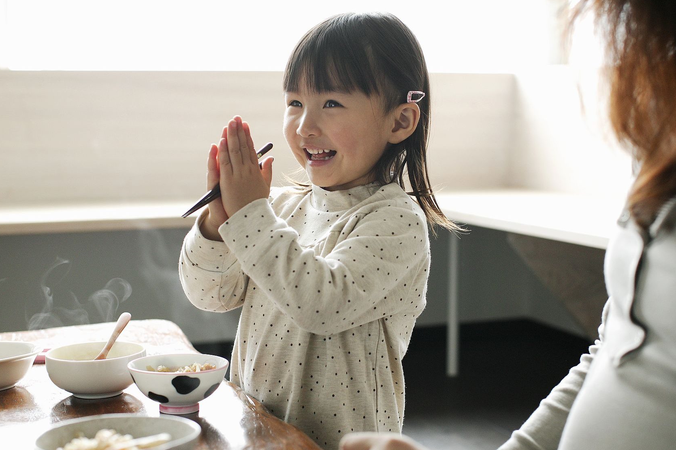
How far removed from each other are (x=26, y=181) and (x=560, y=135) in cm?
240

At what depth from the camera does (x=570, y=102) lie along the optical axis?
3.42 meters

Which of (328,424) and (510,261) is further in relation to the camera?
(510,261)

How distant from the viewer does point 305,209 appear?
50.8 inches

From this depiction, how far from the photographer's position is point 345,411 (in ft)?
3.55

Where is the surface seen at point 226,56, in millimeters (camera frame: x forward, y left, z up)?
(3421, 513, 778)

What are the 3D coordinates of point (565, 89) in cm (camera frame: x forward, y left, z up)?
(344, -106, 63)

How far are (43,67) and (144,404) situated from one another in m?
2.50

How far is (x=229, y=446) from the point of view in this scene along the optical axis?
2.62 ft

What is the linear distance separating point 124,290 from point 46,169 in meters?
0.59

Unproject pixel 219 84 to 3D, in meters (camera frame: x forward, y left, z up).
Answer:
(3.26, 0.52, 0.62)

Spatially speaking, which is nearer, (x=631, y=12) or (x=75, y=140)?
(x=631, y=12)

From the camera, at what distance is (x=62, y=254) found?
9.87ft

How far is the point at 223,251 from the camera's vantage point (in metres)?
1.15

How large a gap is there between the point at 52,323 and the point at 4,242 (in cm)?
40

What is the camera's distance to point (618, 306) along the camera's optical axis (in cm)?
70

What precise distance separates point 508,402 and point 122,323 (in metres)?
2.13

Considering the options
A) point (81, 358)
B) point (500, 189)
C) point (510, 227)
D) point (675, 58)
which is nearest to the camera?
point (675, 58)

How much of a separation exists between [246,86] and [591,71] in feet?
5.75

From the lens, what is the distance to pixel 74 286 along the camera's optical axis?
3.04 m

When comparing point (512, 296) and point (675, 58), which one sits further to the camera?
point (512, 296)

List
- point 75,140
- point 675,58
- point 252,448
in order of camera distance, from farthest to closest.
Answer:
point 75,140
point 252,448
point 675,58

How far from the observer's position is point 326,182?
1.18 m
